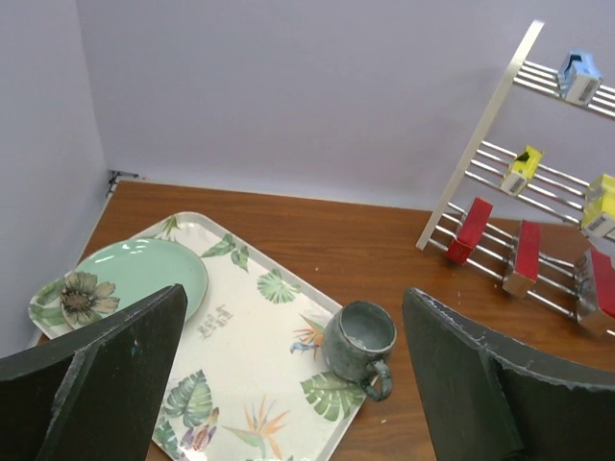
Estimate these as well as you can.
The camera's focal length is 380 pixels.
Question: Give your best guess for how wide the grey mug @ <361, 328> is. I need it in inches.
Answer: I'd put it at 3.6 inches.

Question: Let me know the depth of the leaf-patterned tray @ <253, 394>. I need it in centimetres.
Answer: Somewhere near 48.3 centimetres.

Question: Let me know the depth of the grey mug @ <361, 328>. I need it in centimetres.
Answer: Looks like 55.3 centimetres.

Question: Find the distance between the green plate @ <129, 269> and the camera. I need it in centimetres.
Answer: Its depth is about 57.9 centimetres.

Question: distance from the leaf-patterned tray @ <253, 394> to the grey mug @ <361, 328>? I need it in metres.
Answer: I get 0.178 metres.

